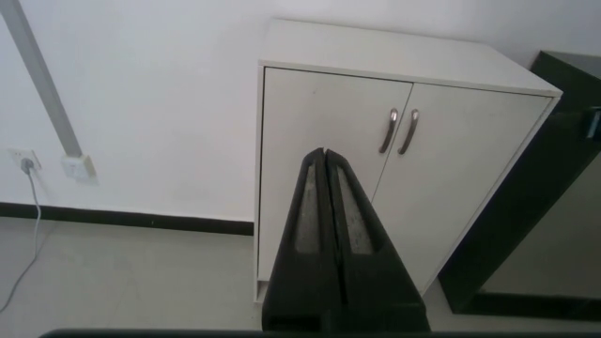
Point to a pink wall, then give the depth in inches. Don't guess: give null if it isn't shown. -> null
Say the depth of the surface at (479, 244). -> Approximately 34.0 in
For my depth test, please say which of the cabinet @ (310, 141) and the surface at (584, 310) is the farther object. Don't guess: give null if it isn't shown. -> The surface at (584, 310)
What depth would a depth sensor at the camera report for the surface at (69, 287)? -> Approximately 36.4 in
